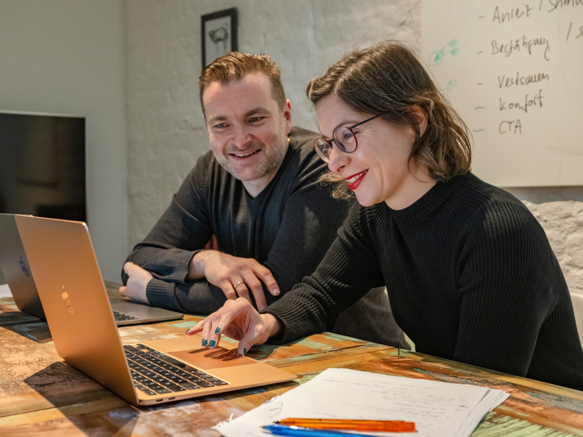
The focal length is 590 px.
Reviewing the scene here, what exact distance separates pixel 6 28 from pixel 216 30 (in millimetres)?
1402

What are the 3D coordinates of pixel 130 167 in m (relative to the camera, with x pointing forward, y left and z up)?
(4.28, 1.18, 0.37)

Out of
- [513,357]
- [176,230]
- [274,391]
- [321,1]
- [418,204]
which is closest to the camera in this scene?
[274,391]

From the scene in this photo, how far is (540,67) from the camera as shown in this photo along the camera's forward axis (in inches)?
85.1

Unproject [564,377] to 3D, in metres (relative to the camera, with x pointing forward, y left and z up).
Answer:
(1.07, -0.49, -0.29)

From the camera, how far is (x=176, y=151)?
3873mm

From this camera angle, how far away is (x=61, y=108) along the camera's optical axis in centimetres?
398

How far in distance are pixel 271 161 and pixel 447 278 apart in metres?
0.77

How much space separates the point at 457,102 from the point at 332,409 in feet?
6.36

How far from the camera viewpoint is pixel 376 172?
45.1 inches

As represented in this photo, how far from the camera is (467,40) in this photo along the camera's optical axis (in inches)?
93.2

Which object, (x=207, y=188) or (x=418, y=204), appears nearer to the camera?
(x=418, y=204)

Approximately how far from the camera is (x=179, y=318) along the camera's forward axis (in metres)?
1.42

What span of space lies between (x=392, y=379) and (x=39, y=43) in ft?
12.4

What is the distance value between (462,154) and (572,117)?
116 centimetres

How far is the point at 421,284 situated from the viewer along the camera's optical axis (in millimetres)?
1186

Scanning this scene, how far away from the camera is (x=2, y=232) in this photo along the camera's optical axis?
4.35 feet

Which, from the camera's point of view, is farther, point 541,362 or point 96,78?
point 96,78

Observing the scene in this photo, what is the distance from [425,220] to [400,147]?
0.15m

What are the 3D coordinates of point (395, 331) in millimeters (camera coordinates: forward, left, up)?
(1712, -301, -327)

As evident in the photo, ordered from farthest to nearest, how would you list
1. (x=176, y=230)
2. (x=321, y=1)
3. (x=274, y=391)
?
(x=321, y=1) → (x=176, y=230) → (x=274, y=391)

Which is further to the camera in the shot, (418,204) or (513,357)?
(418,204)

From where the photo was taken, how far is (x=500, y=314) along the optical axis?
0.98 metres
